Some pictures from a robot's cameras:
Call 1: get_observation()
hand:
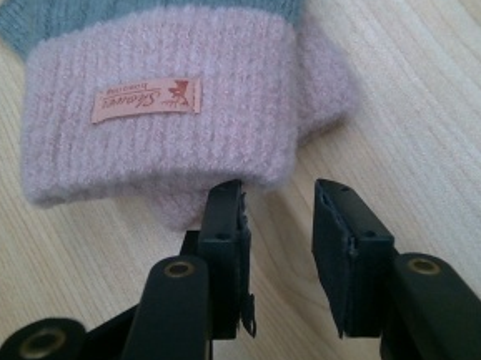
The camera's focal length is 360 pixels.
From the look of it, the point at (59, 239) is 0.135 m from the camera.
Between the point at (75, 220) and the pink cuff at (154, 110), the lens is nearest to the pink cuff at (154, 110).
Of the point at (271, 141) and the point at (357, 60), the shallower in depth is the point at (271, 141).
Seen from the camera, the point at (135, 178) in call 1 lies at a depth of 0.099 m.
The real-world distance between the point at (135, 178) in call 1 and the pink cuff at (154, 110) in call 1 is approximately 0.019 m.
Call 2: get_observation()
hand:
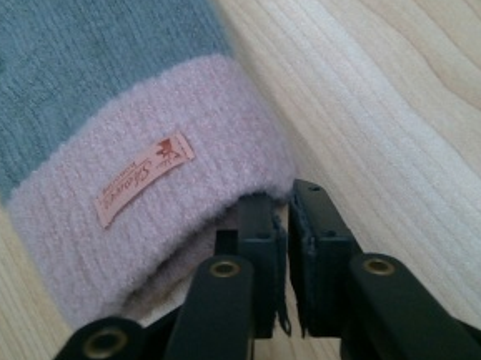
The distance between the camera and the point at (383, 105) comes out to 0.135 m.
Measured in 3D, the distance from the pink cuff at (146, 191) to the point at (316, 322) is 0.053 m.
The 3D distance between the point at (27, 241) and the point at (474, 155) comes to 0.152 m.
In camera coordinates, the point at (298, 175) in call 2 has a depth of 0.133 m.
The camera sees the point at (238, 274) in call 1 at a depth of 0.076 m.
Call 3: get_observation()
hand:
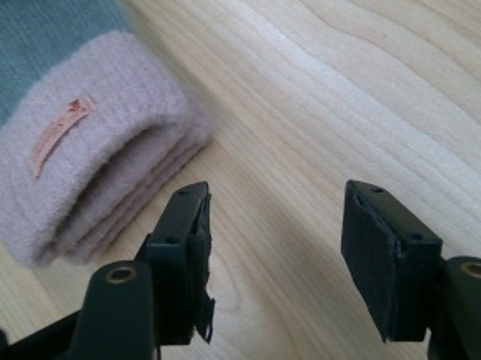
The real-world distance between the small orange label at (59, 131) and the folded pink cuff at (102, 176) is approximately 0.020 m.
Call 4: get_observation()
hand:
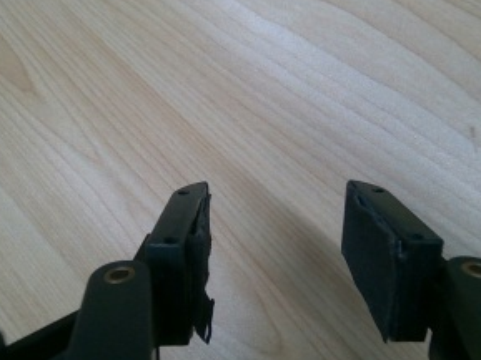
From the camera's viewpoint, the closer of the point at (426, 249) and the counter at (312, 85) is the point at (426, 249).
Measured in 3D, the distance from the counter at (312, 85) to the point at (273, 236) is 0.062 m.
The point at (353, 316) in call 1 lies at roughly 0.076 m from the camera.
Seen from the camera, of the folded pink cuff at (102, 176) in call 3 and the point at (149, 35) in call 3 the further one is the point at (149, 35) in call 3.
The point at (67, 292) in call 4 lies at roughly 0.142 m from the camera.
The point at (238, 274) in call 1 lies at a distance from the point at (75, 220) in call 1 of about 0.085 m.
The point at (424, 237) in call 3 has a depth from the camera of 0.070 m.
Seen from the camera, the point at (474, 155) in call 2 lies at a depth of 0.130 m.
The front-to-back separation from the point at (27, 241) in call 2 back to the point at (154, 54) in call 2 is 0.029 m.
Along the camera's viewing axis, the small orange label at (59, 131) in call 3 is 0.118 m out.
